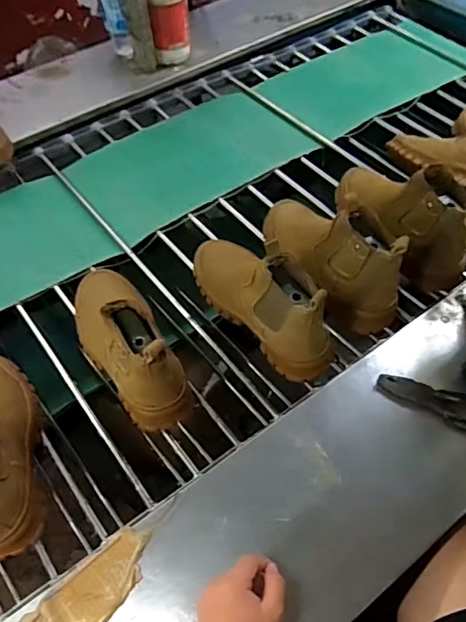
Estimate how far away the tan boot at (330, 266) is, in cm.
78.2
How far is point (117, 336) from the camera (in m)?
0.632
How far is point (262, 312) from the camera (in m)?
0.684
